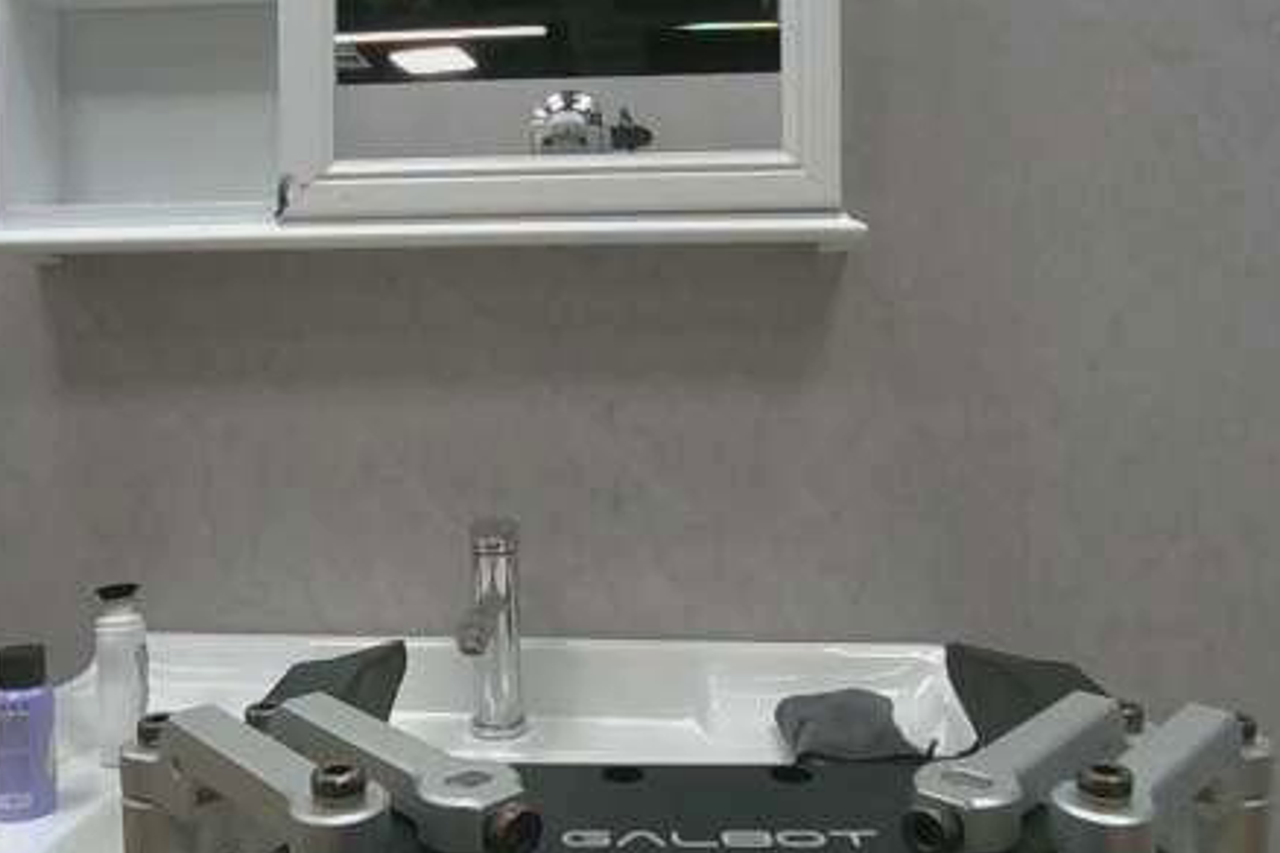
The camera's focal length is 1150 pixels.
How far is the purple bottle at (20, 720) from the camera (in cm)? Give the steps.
Real span ≈ 12.6 cm
Edge pixels: (20, 647), (20, 819)
Span in the image = 819 - 647 = 172 px
Depth = focal length * real span / span in the image = 1150 * 12.6 / 172 = 84.2 cm
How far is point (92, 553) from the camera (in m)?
1.131
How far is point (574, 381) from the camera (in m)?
1.088
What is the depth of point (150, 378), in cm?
112.0
